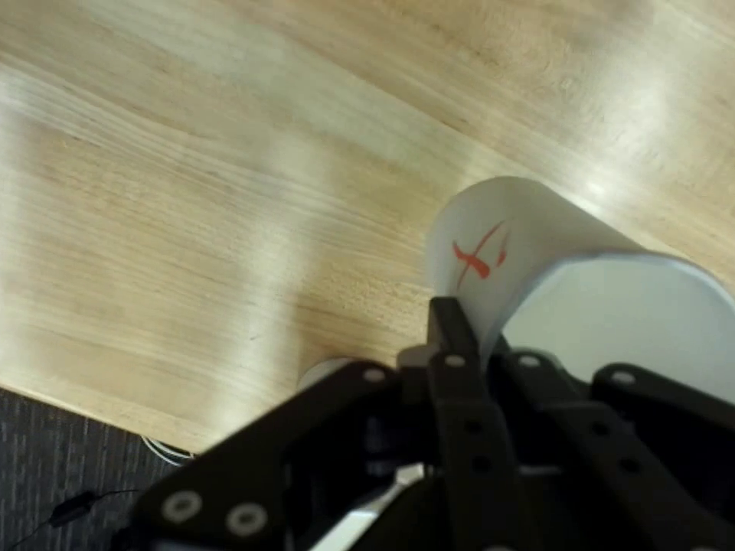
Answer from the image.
Where along the depth axis is the surface at <658, 172>, counting from the camera?
1) 267 mm
2) 190 mm
=> 1)
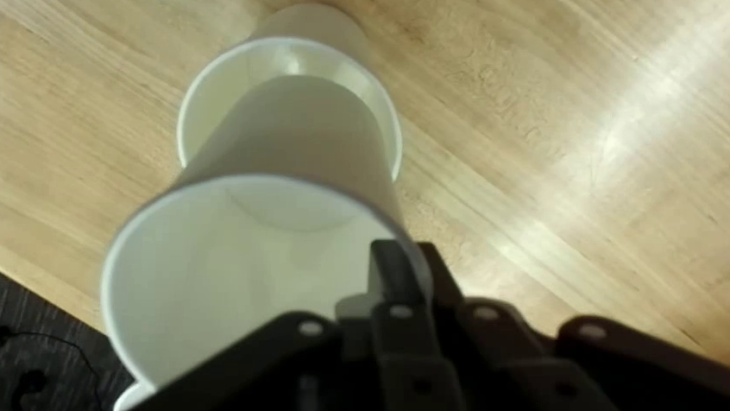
Where along the depth axis is the surface at <492, 125>, counting from the camera?
1) 653 mm
2) 307 mm
3) 2944 mm
4) 1386 mm
=> 2)
